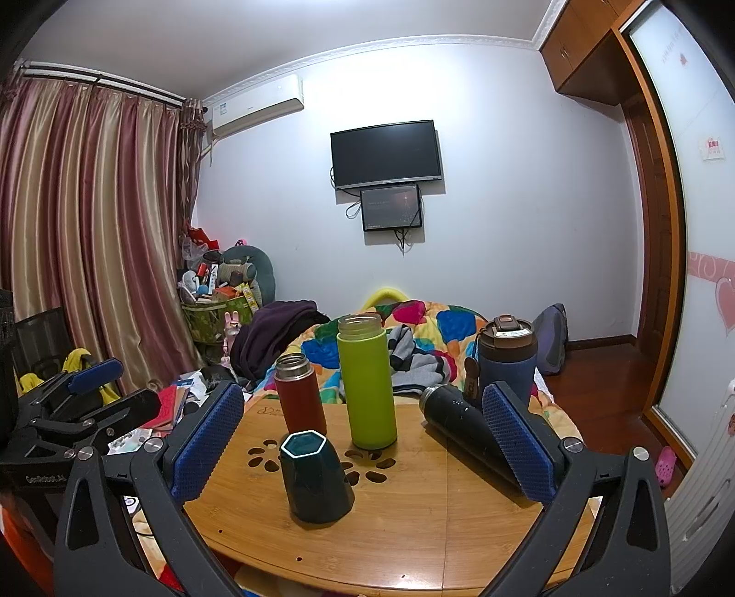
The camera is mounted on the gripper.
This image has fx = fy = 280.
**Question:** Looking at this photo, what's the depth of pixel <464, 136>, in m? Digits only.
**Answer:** 1.65

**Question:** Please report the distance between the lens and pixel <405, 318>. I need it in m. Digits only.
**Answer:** 1.04

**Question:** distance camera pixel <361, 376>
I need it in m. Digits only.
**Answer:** 0.34

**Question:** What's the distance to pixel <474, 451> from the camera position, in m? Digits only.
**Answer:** 0.28

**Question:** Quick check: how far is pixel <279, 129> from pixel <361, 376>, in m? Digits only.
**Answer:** 2.30

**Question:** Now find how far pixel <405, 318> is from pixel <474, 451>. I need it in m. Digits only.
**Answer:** 0.77

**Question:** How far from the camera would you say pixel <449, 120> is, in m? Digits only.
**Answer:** 1.64

